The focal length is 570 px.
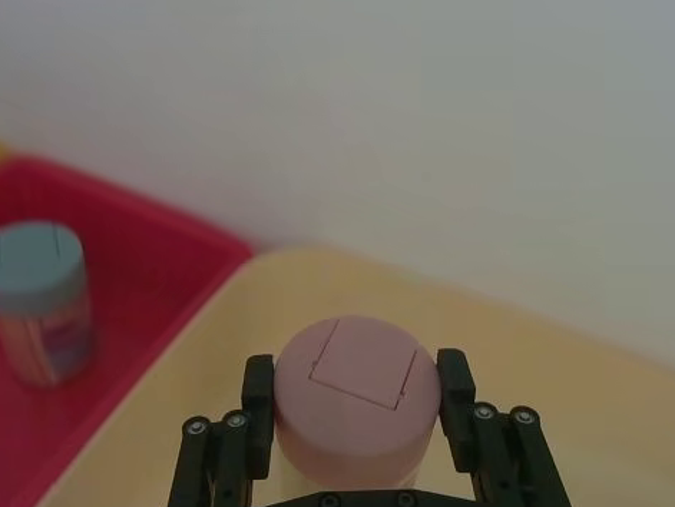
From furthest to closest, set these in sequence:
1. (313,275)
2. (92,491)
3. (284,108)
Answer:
(313,275) → (284,108) → (92,491)

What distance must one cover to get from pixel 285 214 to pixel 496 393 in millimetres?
158

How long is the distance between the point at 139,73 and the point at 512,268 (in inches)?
8.85

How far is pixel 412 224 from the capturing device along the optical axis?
0.30 metres

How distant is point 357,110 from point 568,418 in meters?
0.20

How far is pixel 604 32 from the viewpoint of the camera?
208 millimetres

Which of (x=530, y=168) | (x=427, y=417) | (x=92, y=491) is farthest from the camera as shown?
(x=530, y=168)

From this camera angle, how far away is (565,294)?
0.932 feet

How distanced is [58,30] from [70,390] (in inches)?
7.80

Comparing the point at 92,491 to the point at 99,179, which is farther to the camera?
the point at 99,179

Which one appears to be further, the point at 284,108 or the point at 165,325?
the point at 165,325

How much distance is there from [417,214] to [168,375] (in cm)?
14.5

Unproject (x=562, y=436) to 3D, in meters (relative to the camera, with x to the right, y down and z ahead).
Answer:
(0.127, 0.103, 0.317)

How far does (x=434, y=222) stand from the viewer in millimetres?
291

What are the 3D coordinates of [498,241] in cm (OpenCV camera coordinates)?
(8.0, -0.6, 28.2)

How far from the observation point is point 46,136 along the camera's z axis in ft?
1.16

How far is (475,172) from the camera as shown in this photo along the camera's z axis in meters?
0.27

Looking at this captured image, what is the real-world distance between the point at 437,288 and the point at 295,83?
0.13 m

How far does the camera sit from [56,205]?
0.35m

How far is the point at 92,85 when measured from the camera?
0.32 m

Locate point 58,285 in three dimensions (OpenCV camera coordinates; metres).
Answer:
(-0.132, 0.015, 0.263)

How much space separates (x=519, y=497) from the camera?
0.12 meters

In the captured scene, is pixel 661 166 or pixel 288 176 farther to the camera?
pixel 288 176
